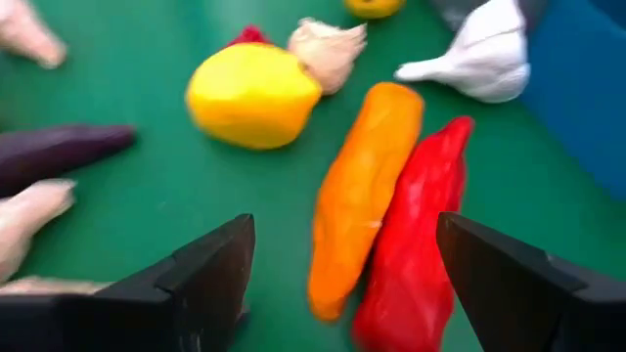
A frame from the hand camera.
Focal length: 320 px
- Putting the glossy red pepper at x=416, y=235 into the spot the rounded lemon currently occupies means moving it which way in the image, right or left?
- left
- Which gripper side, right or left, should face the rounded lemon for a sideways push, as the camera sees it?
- left
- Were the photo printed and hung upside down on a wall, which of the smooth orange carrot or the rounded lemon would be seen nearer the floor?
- the rounded lemon
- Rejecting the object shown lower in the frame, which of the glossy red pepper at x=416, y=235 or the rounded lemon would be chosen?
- the rounded lemon
